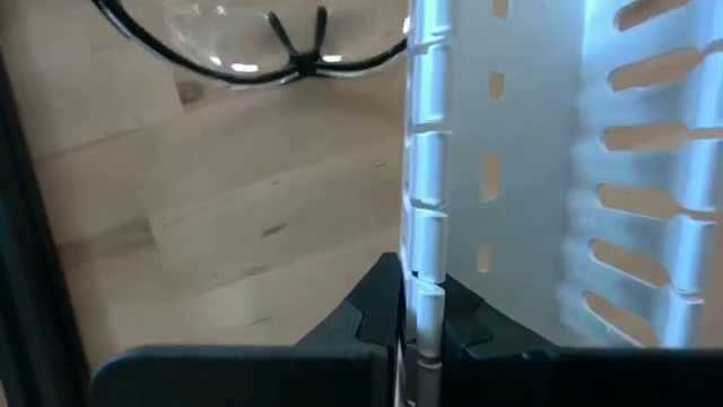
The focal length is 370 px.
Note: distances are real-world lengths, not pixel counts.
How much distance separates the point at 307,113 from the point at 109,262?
0.126 metres

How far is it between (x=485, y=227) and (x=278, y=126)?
0.385 feet

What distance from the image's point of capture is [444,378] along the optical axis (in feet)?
0.216

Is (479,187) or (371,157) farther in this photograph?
(371,157)

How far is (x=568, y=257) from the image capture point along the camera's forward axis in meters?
0.154

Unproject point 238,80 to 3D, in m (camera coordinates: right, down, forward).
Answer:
(-0.065, -0.065, 0.190)

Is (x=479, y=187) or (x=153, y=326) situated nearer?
(x=479, y=187)

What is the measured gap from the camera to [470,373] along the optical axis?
54mm

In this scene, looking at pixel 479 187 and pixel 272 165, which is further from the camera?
pixel 272 165

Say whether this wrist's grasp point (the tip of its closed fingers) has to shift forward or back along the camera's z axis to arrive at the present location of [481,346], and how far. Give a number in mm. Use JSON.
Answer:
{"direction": "back", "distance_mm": 54}

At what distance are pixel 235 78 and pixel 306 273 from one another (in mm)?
107

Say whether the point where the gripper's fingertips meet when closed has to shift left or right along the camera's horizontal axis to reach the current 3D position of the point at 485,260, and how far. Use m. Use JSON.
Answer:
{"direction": "right", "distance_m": 0.039}

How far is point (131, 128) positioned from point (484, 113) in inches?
6.87

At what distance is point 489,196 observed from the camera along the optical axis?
0.483ft

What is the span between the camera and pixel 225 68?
193mm

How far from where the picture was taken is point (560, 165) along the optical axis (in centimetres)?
15.1

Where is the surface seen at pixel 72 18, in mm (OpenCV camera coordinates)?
(-151, -97, 188)

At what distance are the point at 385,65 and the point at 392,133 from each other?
0.128 ft

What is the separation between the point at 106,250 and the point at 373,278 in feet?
0.538

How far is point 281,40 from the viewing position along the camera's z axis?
0.629ft

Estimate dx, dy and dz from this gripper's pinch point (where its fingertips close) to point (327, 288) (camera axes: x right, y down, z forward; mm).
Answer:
(-29, 24, 80)

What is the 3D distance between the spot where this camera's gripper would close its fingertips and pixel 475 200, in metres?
0.055

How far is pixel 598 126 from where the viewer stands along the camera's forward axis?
0.144 metres

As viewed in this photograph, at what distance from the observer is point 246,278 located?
0.187 metres

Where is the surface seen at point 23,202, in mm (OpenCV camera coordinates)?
(-163, -2, 174)
